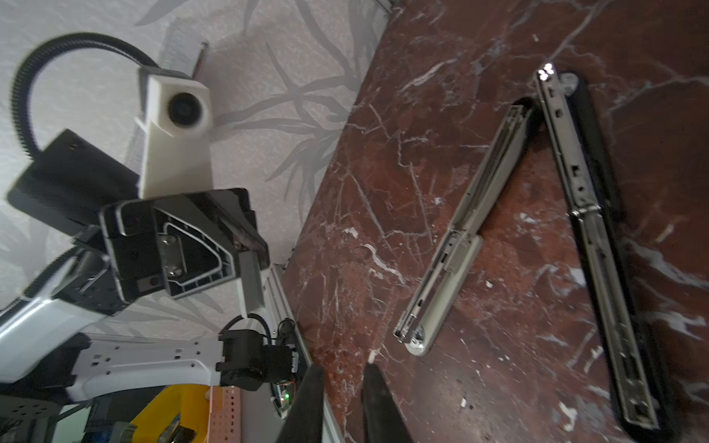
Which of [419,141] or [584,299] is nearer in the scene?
[584,299]

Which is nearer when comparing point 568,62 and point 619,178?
point 619,178

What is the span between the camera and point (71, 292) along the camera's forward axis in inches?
9.35

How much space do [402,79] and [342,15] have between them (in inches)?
11.19

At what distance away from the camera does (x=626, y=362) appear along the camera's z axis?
0.18 m

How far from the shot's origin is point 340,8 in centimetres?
64.5

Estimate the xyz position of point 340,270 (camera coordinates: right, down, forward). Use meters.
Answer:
(-0.029, 0.088, 0.507)

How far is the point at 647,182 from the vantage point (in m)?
0.22

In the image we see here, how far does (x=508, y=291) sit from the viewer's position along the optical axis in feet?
0.89

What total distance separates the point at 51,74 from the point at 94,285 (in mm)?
498

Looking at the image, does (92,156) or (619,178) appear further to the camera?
(619,178)

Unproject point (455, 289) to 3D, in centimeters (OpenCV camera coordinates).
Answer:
(11.2, 7.2, 30.8)

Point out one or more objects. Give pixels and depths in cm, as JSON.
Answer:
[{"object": "staples", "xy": [249, 283], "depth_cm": 15.2}]

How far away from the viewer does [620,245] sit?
0.20 metres

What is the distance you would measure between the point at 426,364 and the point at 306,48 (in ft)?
2.20

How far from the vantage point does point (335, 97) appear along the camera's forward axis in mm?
714

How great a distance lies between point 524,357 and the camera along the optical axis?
244mm

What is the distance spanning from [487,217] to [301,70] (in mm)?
564
